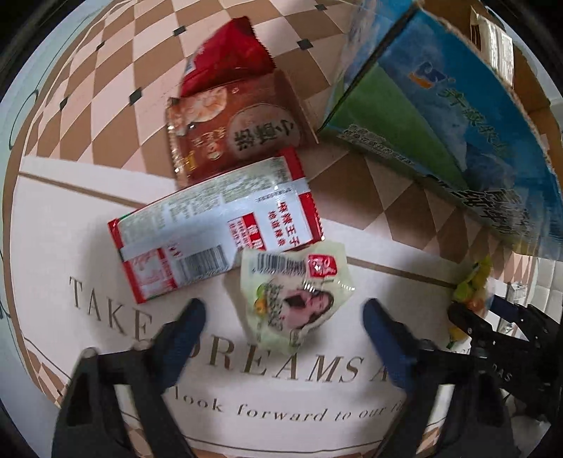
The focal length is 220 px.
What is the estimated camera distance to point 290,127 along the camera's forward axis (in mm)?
111

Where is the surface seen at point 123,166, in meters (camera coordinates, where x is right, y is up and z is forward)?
(-0.098, 0.044, 0.101)

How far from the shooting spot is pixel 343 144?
0.118 meters

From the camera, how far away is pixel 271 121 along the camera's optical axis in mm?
109

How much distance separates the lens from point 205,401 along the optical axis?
0.378 feet

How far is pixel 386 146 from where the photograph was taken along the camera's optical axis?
102 mm

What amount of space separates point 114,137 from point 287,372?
0.193 meters

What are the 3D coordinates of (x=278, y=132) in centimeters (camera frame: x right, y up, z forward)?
(-0.2, 5.9, 11.1)

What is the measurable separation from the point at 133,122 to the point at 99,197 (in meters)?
0.053

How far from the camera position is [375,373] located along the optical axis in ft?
0.431

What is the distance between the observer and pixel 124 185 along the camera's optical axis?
0.102 metres

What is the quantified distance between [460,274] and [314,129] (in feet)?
0.546

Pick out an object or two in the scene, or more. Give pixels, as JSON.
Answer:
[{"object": "small pale-green packet", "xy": [292, 292]}, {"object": "blue milk carton", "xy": [457, 116]}]

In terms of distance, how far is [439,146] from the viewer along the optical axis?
0.253 ft

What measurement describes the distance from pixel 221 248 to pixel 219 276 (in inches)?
0.60

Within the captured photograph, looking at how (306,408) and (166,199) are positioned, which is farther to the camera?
(306,408)

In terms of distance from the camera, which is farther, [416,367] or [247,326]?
[247,326]

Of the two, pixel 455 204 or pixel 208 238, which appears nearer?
pixel 208 238
